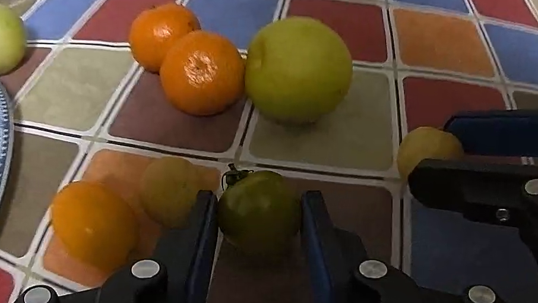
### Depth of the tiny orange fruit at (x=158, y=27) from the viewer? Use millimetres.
Roughly 185 mm.

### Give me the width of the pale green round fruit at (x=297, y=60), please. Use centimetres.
Best guess: 4.8 cm.

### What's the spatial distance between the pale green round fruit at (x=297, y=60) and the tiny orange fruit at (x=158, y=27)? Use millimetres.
80 mm or so.

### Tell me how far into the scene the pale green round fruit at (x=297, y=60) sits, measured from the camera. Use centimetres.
Around 15.0 cm.

